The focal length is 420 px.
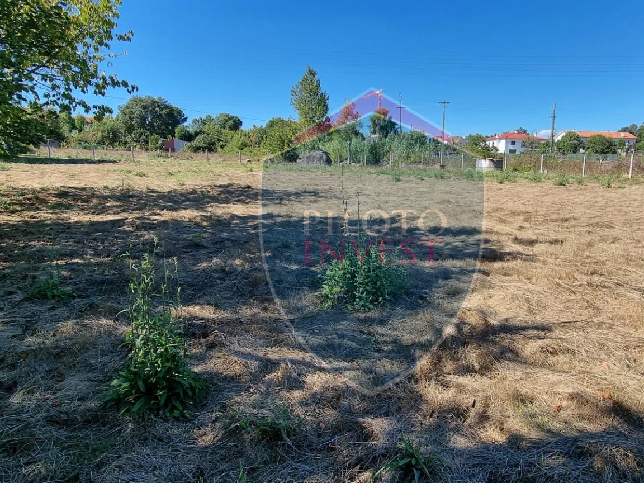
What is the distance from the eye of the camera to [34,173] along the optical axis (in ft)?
53.5

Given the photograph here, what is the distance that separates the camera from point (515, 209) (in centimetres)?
913

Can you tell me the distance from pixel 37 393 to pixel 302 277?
7.94ft

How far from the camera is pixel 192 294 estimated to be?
4.01 m

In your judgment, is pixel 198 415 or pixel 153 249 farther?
pixel 153 249

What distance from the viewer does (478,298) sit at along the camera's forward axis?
3.70 metres

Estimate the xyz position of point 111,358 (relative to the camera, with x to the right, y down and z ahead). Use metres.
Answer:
(-1.31, 0.74, 2.88)

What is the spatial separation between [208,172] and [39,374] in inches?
671

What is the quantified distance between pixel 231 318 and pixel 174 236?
131 inches

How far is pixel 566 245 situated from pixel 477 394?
428 cm

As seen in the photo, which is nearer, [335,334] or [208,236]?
[335,334]

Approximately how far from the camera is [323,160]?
35.5 ft

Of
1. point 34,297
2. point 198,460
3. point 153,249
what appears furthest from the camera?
point 153,249

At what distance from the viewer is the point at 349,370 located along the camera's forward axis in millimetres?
2638

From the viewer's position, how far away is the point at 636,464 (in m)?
1.68

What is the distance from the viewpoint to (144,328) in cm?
234

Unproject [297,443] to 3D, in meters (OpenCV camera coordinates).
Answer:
(-0.10, 0.95, 2.03)

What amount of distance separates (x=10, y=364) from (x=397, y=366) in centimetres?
234

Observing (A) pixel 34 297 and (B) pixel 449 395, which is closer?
(B) pixel 449 395

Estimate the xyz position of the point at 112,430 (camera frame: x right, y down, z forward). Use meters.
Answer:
(-0.98, 0.90, 2.16)

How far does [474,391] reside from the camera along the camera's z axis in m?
2.32

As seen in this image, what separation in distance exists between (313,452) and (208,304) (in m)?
2.05

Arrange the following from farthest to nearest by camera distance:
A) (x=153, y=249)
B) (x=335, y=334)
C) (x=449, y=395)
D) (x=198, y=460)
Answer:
(x=153, y=249)
(x=335, y=334)
(x=449, y=395)
(x=198, y=460)
